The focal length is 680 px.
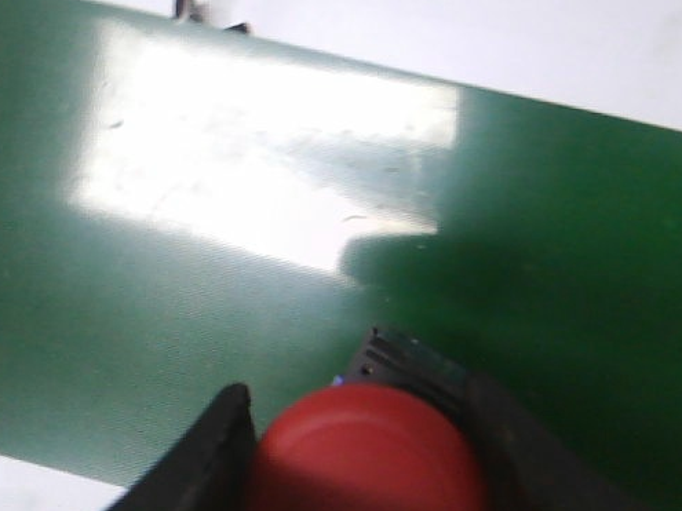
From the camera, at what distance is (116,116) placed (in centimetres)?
22.0

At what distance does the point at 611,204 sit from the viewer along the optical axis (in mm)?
206

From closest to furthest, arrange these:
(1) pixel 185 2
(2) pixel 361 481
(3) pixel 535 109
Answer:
(2) pixel 361 481 → (3) pixel 535 109 → (1) pixel 185 2

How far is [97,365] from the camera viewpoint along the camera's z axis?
22.1 centimetres

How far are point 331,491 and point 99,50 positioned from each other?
0.180 m

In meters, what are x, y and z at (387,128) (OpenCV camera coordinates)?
(0.015, -0.040, 0.212)

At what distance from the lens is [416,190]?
0.211 meters

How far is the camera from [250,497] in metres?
0.093

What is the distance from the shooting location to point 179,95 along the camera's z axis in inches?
8.58

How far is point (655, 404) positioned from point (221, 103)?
163 millimetres

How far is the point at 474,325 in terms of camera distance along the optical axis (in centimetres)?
21.0

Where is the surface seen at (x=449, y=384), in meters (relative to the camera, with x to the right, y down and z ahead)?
(0.018, 0.021, 0.111)

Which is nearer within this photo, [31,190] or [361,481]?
[361,481]

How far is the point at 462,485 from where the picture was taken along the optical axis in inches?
3.54

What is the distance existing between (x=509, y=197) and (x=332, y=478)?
0.139m

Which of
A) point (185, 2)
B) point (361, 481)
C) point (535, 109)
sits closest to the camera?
point (361, 481)

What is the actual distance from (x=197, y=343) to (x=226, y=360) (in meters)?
0.011

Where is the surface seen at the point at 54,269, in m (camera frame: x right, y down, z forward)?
(-0.093, 0.004, 0.223)

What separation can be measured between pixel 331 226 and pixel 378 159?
0.026 meters

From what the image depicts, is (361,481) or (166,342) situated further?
(166,342)

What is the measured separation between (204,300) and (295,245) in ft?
0.112

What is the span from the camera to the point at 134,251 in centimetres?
22.0

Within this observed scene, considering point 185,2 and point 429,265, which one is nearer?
point 429,265
